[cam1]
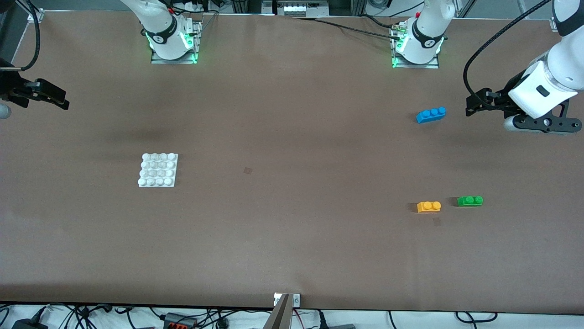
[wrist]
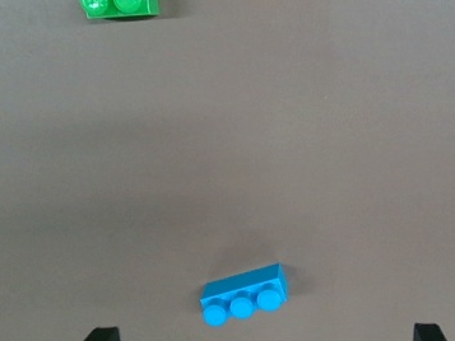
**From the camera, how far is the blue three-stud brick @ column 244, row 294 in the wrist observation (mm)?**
557 millimetres

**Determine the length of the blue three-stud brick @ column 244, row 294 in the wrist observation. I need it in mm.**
101 millimetres

